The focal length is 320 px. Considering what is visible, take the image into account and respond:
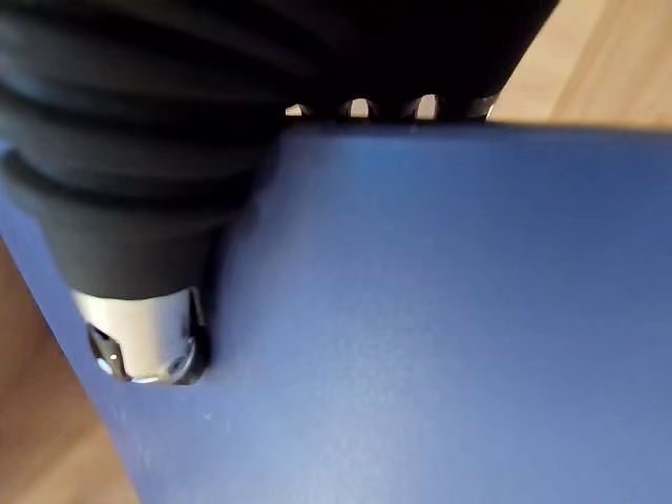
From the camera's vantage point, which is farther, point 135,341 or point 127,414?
point 127,414

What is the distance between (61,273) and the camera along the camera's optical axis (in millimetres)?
74

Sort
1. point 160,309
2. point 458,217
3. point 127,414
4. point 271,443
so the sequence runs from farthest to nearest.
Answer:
point 127,414
point 271,443
point 160,309
point 458,217

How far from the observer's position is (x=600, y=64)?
39.1 centimetres

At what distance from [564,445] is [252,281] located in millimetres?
76

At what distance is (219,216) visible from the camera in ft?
0.21

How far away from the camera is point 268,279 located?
74mm

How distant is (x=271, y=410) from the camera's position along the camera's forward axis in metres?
0.09

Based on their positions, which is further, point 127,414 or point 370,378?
point 127,414

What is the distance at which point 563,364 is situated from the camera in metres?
0.06

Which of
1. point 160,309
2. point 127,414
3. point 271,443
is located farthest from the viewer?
point 127,414

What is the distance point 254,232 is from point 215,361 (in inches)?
1.88

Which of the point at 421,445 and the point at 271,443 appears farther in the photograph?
the point at 271,443

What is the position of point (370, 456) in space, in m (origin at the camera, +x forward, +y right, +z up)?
(0.092, 0.013, -0.056)

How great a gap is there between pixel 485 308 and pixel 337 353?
1.53 inches

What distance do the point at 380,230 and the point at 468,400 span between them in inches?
1.70

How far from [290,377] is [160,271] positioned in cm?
4.6

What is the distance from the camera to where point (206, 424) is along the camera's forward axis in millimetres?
122

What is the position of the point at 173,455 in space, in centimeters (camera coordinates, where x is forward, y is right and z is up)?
(14.5, -7.0, -8.8)

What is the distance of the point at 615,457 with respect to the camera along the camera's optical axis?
0.06 meters

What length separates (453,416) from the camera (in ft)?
0.24

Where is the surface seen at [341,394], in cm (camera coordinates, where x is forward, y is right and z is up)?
(8.9, 0.4, -3.7)

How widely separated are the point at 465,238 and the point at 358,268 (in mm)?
22
